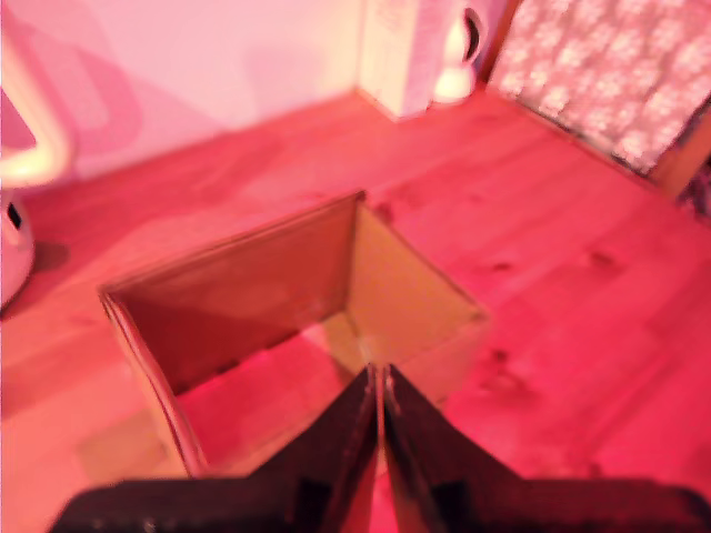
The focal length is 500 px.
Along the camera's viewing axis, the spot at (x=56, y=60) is 44.8 cm out.
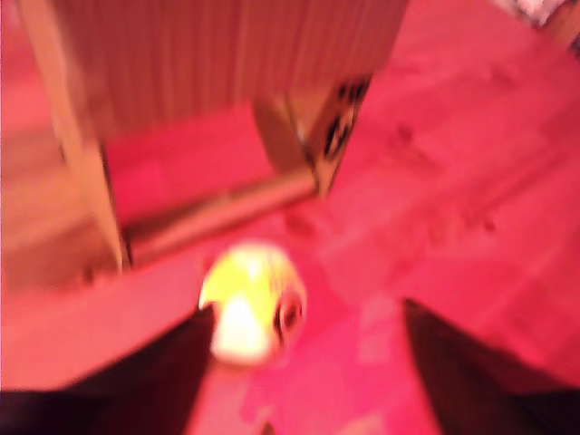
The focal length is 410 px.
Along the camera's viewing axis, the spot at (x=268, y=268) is 19.9 cm out.
